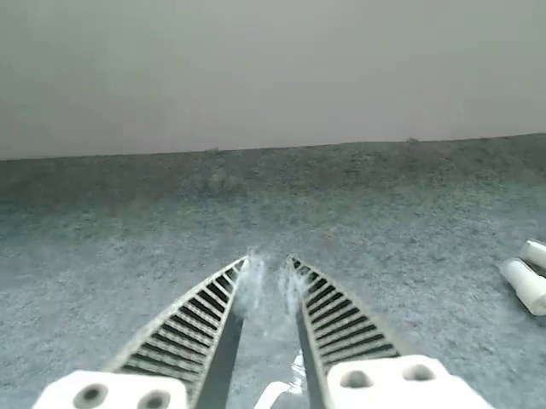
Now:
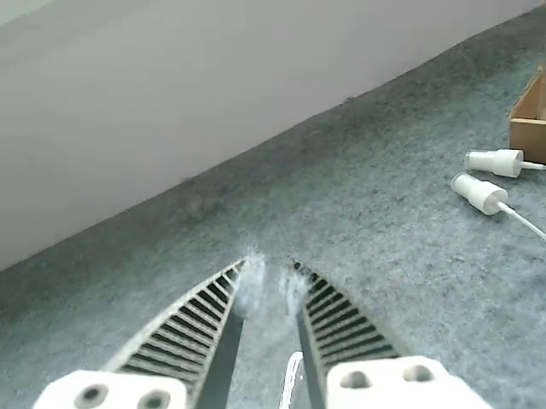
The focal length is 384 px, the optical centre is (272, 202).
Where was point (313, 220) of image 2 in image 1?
[335, 242]
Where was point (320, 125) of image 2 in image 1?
[372, 153]
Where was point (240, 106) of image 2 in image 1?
[300, 100]
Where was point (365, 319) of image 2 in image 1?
on the gripper
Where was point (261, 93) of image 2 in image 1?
[328, 96]
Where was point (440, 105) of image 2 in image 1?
[506, 183]
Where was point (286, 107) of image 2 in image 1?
[345, 121]
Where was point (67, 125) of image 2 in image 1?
[123, 43]
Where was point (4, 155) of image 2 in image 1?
[46, 45]
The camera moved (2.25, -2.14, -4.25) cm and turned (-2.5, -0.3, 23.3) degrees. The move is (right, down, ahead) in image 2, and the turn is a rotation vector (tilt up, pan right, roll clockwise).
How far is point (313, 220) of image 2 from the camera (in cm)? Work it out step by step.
Match in image 1: (335, 242)
Lens distortion: small
With the camera's turn undone = (335, 242) rotated by (2.5, 0.3, -23.3) degrees = (344, 197)
Shift in x = 344 - 313 = 31 px
Pixels from centre = 344 - 272 = 72 px
Depth = (focal length * move right - pixels from centre * move ahead) / shift = (384 * 2.25 - 72 * (-4.25)) / 31 = (864 - (-306)) / 31 = 1170 / 31 = 37.7 cm
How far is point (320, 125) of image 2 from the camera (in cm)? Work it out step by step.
Match in image 1: (372, 153)
Lens distortion: small
With the camera's turn undone = (372, 153) rotated by (2.5, 0.3, -23.3) degrees = (344, 100)
Shift in y = 100 - 125 = -25 px
Pixels from centre = 100 - 202 = -102 px
Depth = (focal length * move down - pixels from centre * move ahead) / shift = (384 * (-2.14) - (-102) * (-4.25)) / (-25) = (-821.76 - 433.5) / (-25) = -1255.26 / (-25) = 50.2 cm
